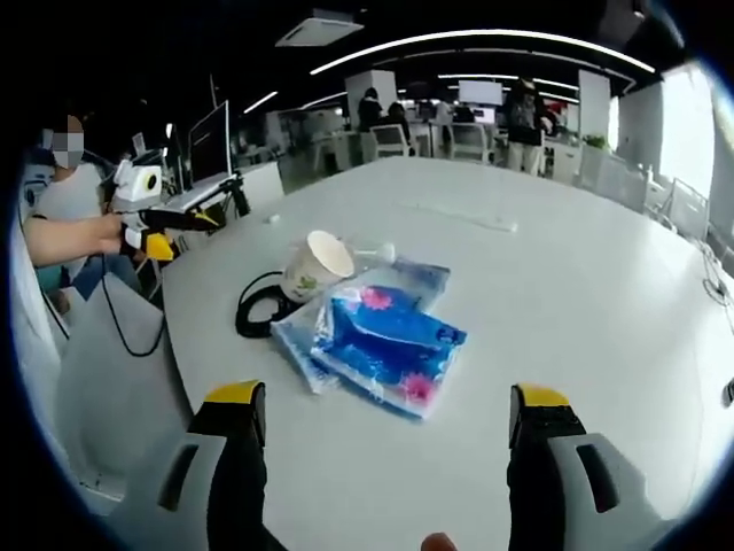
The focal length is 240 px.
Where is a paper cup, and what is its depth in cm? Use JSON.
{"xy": [322, 263], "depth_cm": 26.5}
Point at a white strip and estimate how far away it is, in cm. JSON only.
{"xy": [271, 94], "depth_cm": 353.9}
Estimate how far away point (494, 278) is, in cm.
32.4
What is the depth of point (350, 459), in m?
0.16
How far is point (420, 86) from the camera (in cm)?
286.4
